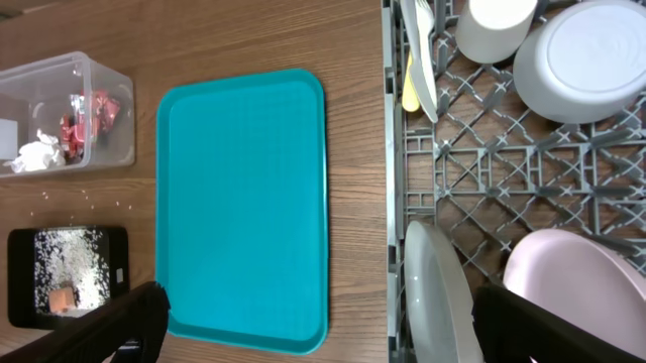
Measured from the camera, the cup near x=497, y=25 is 297 millimeters away.
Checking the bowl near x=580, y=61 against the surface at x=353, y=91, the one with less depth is the bowl near x=580, y=61.
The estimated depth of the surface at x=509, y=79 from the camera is 377 millimeters.
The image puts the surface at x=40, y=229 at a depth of 657 millimeters.
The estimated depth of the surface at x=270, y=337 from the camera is 488 millimeters.
